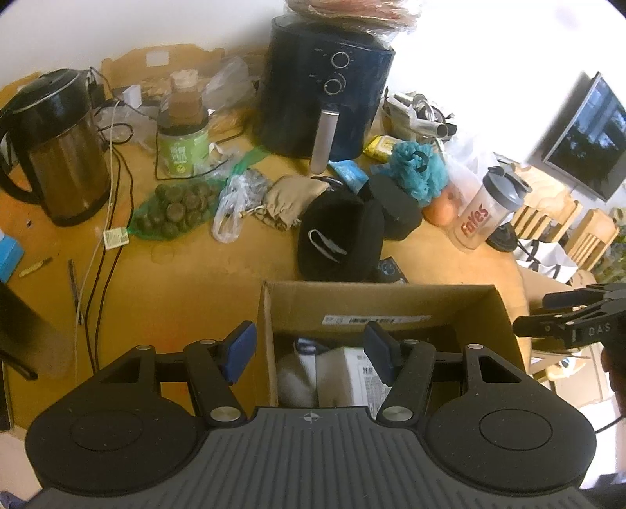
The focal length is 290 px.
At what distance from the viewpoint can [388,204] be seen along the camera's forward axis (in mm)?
484

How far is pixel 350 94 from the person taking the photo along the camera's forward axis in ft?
1.57

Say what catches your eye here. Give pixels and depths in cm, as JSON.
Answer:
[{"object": "cardboard box", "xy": [376, 304], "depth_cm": 28.0}]

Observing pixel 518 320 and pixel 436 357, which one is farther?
pixel 518 320

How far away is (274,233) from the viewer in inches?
19.08

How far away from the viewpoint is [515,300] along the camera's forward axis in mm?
521

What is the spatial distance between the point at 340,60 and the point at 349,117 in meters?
0.13

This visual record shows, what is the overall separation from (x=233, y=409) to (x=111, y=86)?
1014mm

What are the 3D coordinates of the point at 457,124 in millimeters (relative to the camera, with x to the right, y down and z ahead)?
(377, -351, 622)

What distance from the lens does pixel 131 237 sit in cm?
42.0

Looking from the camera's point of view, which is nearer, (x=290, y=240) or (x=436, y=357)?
(x=436, y=357)

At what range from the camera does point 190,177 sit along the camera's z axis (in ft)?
1.54

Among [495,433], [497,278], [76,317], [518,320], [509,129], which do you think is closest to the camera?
[495,433]

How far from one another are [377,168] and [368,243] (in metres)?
0.30

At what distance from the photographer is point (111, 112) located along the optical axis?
0.54 metres

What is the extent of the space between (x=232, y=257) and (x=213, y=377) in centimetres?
38.1

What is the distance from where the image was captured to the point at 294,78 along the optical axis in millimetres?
451

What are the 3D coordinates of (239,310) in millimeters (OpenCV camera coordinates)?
(-101, 70, 398)
